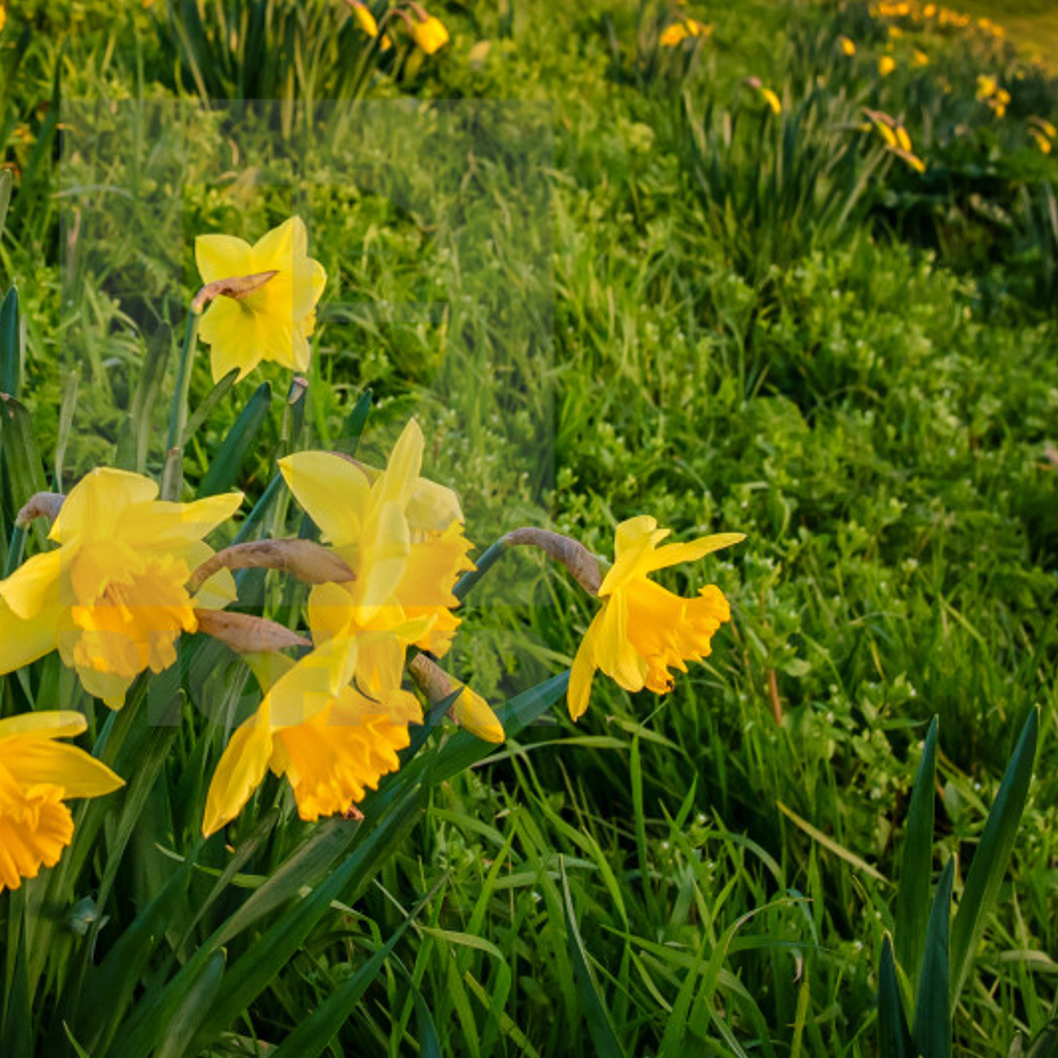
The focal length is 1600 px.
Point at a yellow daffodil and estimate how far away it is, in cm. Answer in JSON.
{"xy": [382, 557], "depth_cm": 48.8}
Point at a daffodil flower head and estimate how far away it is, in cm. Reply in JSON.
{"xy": [108, 585], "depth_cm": 49.7}
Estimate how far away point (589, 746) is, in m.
0.947
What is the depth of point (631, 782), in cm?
91.2
